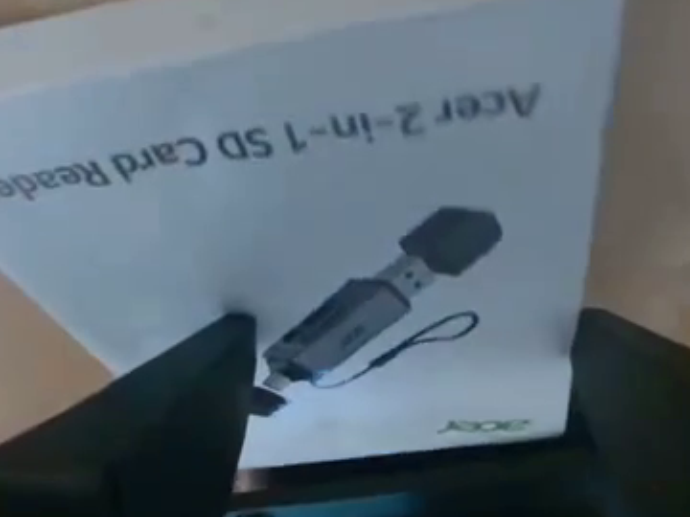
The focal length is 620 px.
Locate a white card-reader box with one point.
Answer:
[288, 167]

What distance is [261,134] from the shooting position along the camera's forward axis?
0.07 meters

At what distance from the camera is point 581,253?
86mm

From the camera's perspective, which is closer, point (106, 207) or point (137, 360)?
point (106, 207)

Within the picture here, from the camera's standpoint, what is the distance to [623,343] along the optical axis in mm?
87

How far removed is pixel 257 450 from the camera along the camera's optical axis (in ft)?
0.45

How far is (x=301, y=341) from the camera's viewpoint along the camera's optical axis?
104 mm

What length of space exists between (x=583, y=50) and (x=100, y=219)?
0.197ft

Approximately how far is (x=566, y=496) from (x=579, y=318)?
2.66 inches

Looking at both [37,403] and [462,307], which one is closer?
[462,307]

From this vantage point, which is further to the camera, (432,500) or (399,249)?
(432,500)

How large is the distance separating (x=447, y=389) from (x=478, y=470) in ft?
0.13

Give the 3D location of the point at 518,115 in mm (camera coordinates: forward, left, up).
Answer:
(67, -19, 16)

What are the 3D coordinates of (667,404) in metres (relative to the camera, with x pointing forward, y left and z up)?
(0.077, -0.040, -0.018)

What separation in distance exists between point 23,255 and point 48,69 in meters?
0.03

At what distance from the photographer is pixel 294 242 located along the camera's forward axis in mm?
84

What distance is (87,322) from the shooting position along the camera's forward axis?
3.89 inches

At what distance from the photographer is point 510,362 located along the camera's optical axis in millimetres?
110
